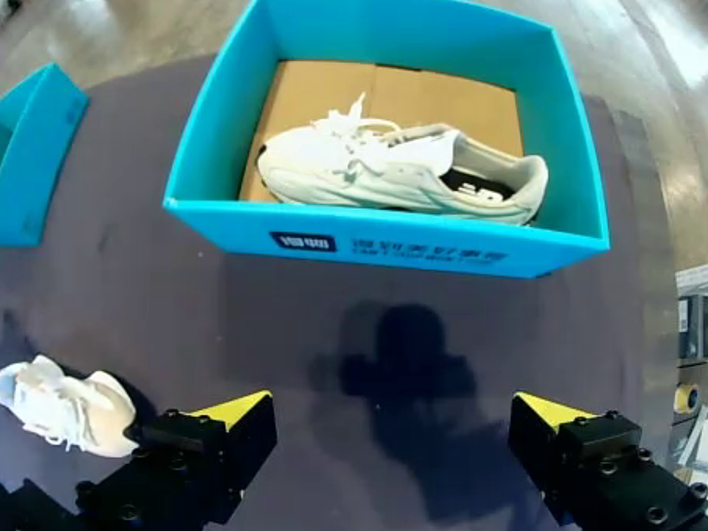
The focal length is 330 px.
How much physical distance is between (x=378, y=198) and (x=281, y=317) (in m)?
0.164

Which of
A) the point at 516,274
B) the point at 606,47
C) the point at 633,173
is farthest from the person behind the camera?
the point at 606,47

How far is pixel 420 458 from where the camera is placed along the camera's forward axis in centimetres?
31.4

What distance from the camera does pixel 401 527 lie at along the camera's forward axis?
0.968 ft

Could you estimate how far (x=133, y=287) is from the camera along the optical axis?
35.8 centimetres

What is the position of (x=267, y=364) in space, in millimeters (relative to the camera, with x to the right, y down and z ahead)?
(-96, 105, 339)

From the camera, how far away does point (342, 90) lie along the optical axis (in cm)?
40.2

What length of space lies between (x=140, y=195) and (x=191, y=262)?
5.64 inches

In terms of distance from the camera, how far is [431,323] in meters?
0.345

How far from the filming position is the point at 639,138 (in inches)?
15.84

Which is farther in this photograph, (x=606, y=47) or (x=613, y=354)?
(x=606, y=47)

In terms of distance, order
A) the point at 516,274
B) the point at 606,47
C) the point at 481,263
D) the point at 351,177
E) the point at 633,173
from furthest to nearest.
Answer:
the point at 606,47 → the point at 633,173 → the point at 516,274 → the point at 481,263 → the point at 351,177

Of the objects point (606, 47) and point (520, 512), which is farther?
point (606, 47)

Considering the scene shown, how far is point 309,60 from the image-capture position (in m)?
0.412

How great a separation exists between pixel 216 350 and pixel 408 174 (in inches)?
10.77

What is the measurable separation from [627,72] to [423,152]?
2.488 m

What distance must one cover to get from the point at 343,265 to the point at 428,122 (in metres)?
0.214

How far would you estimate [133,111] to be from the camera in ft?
1.372

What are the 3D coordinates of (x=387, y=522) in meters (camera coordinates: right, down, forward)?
(0.029, 0.298, 0.297)

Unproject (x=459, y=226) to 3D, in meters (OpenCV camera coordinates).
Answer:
(0.074, -0.028, 0.222)

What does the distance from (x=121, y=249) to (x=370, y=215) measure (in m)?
0.362

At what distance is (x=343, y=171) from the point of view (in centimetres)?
28.9

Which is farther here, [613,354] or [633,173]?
[633,173]
